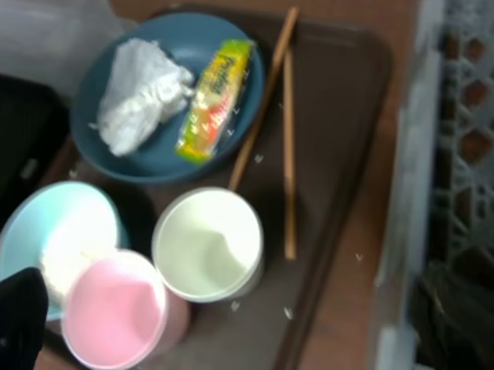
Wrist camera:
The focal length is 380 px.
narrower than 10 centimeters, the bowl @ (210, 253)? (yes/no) Yes
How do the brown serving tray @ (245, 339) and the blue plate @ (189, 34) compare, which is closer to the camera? brown serving tray
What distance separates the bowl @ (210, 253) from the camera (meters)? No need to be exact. 0.33
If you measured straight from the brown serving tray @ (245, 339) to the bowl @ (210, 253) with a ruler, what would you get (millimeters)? 75
